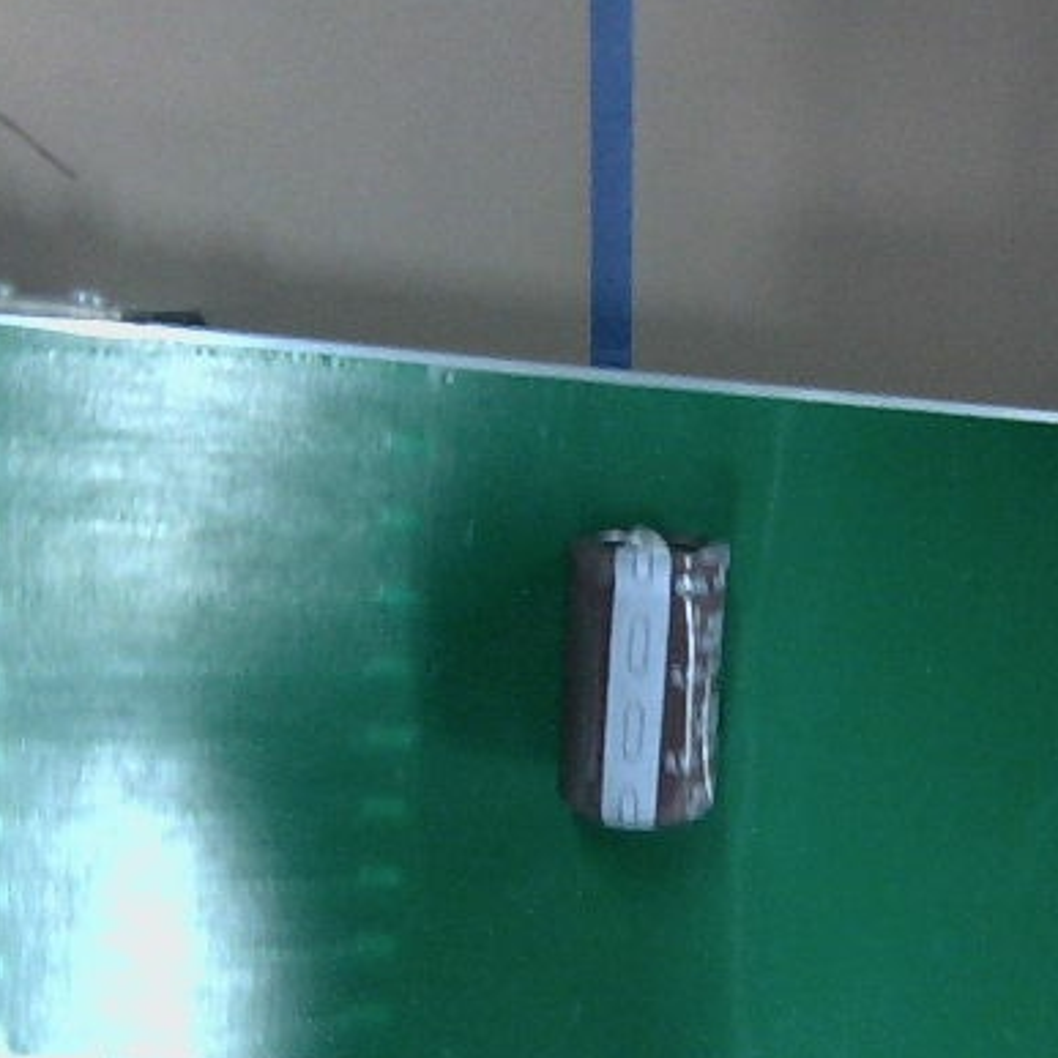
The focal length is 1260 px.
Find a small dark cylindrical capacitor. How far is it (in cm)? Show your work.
Pixel: (643, 589)
Edges: (635, 828), (652, 530)
Size in pixels = sqrt((652 - 635)^2 + (828 - 530)^2) = 298 px
Real size ≈ 5.5 cm
Distance = focal length * real size / size in pixels = 1260 * 5.5 / 298 = 23.3 cm
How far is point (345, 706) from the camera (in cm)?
24.1
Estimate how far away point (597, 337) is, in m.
0.319
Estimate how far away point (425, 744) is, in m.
0.244
